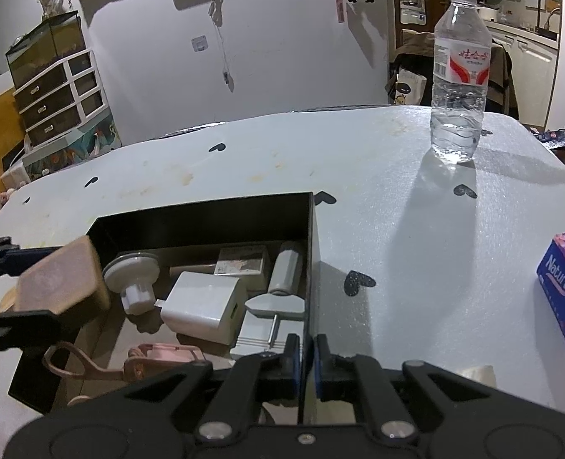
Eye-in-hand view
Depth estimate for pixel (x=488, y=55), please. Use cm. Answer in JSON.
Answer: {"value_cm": 25}
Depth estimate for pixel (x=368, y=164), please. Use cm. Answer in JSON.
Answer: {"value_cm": 35}
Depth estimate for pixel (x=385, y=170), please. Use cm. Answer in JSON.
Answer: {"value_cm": 34}
